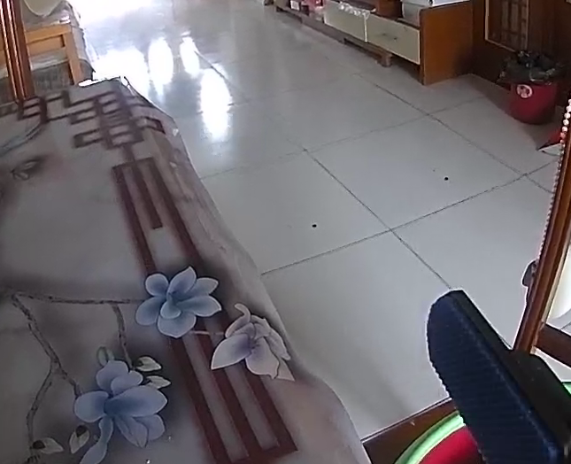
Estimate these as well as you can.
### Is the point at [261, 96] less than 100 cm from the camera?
No

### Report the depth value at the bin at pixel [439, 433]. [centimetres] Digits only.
34.3

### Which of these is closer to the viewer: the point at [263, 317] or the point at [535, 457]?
point at [535, 457]

